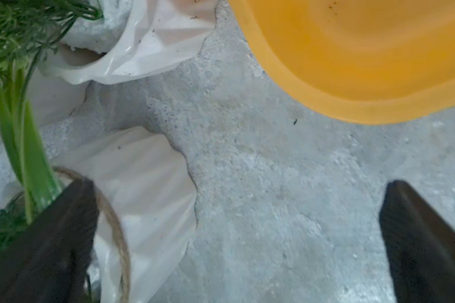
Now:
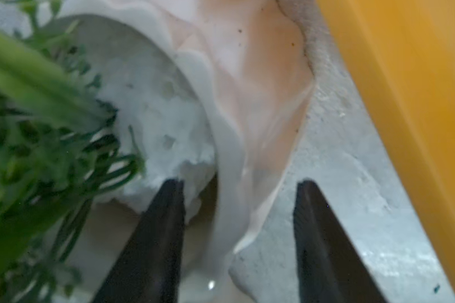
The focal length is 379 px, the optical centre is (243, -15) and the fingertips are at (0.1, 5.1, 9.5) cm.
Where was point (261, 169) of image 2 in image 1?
out of view
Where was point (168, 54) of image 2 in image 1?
out of view
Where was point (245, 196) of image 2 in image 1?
[146, 3]
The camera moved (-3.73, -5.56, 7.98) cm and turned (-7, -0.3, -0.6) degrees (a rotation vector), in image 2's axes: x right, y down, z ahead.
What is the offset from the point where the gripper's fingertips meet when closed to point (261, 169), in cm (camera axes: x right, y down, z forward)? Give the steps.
In image 1: out of view, so can't triangulate
Estimated depth ≈ 9.4 cm
Right of the camera ≈ 0.4 cm
Down from the camera ≈ 4.3 cm
From the fingertips = (right, down, depth) − fingertips = (0.4, 4.3, 9.4) − (0.1, 5.1, 9.5) = (0.3, -0.8, -0.1) cm
Would closing now pinch that exact spot? yes
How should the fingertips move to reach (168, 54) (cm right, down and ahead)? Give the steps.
In image 1: out of view, so can't triangulate
Estimated depth ≈ 9.2 cm
Right of the camera = (x − centre x) × depth / focal length = (168 − 243) × 9.2 / 379 = -1.8 cm
Down from the camera = (y − centre y) × depth / focal length = (54 − (-15)) × 9.2 / 379 = 1.7 cm
From the fingertips = (right, down, depth) − fingertips = (-1.8, 1.7, 9.2) − (0.1, 5.1, 9.5) = (-1.9, -3.4, -0.3) cm
Would closing now pinch that exact spot? no
